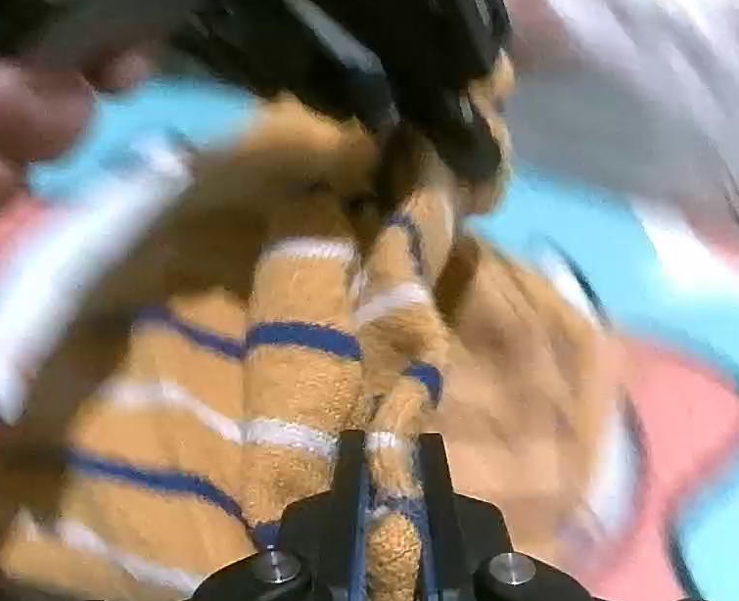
Question: Which lies at a shorter distance from the camera: the spot at pixel (x=333, y=400) or the spot at pixel (x=315, y=551)?
Answer: The spot at pixel (x=315, y=551)

Question: What's the distance from my viewpoint to the spot at pixel (x=48, y=17)?
Answer: 0.081m

Question: How far is the spot at pixel (x=661, y=359) from me, looking through this camera?
Answer: 0.307m

Question: How far from the camera would you say the spot at pixel (x=704, y=360) is?
Answer: 0.307m

Question: Please tell me whether the spot at pixel (x=419, y=167) or the spot at pixel (x=7, y=161) is farther from the camera.
Answer: The spot at pixel (x=419, y=167)

Question: How far is the spot at pixel (x=661, y=359) from the spot at pixel (x=704, y=360)?
Answer: 0.030m

